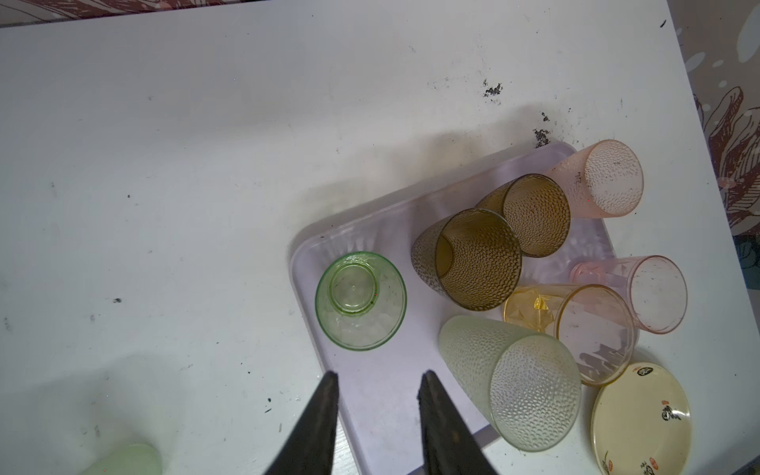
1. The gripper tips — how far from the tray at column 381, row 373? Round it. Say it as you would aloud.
Twenty-two centimetres.
